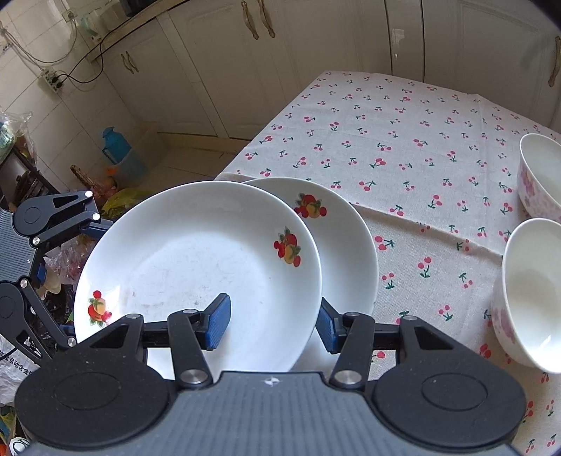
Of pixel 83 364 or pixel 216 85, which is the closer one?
pixel 83 364

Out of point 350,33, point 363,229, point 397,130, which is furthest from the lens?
point 350,33

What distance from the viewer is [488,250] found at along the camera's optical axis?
0.544 feet

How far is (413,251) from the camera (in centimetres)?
19.5

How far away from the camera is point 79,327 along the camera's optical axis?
13.6cm

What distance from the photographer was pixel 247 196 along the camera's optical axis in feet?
0.612

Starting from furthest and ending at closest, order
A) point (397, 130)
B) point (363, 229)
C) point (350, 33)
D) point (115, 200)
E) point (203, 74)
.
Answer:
1. point (115, 200)
2. point (203, 74)
3. point (350, 33)
4. point (397, 130)
5. point (363, 229)

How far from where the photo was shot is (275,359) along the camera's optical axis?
132 mm

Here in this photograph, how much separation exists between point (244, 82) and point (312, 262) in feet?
2.978

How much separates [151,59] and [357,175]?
1.202 meters

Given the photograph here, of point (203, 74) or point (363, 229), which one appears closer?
point (363, 229)

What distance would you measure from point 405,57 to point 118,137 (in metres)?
1.470

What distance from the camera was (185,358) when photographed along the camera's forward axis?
0.065 m

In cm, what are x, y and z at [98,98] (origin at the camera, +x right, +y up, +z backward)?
(-107.7, 88.1, -117.5)

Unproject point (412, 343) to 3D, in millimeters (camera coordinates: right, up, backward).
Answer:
(45, -33, -71)

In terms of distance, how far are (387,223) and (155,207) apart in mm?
198

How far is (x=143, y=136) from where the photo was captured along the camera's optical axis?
135.9 cm

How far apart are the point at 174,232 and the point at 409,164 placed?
242 mm

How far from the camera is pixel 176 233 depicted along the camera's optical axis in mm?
201

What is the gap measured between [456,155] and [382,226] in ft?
0.460

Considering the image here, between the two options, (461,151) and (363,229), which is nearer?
(363,229)

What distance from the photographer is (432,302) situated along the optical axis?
16.8 cm

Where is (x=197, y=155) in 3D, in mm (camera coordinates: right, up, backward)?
(-416, 477, -1363)
